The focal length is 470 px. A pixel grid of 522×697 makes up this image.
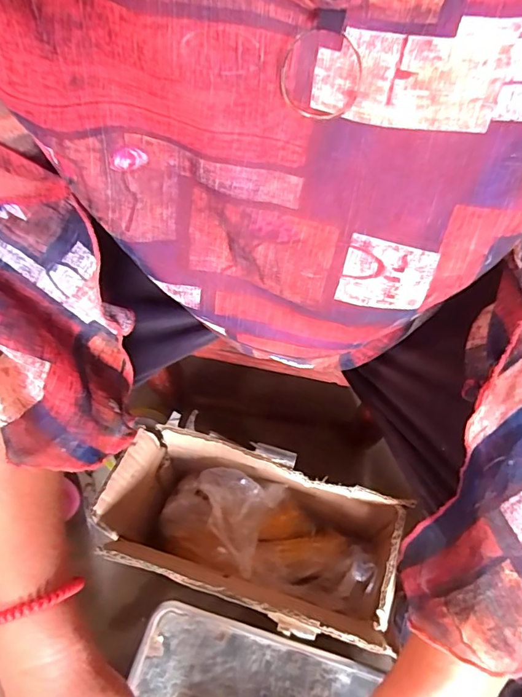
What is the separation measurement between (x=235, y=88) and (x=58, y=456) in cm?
21.2

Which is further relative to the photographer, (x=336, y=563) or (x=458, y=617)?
(x=336, y=563)

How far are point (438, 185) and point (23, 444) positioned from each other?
0.812 feet

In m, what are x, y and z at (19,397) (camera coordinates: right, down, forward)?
(-0.134, 0.027, 0.260)

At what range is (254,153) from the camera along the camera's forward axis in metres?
0.230

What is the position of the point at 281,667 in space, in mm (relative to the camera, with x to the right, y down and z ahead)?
(23, 360, 528)

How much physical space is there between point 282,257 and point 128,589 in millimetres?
560

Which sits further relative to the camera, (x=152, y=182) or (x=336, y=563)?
(x=336, y=563)

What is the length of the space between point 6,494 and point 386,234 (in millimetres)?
243

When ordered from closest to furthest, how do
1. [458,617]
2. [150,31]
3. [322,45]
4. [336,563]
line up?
[150,31]
[322,45]
[458,617]
[336,563]

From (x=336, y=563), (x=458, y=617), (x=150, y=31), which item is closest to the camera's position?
(x=150, y=31)

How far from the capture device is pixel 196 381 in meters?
0.734

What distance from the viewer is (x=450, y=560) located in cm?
25.2

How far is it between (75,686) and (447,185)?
0.305 metres

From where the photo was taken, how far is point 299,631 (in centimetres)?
42.5

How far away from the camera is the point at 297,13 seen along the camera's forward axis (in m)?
0.201

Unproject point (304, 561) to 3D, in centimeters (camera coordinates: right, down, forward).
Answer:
(5.6, 27.5, 60.4)

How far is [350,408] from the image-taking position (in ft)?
2.459

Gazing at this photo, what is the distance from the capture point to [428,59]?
7.33 inches

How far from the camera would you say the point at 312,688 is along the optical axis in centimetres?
52.0

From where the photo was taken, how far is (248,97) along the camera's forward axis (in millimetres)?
215

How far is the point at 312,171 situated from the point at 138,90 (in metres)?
0.091
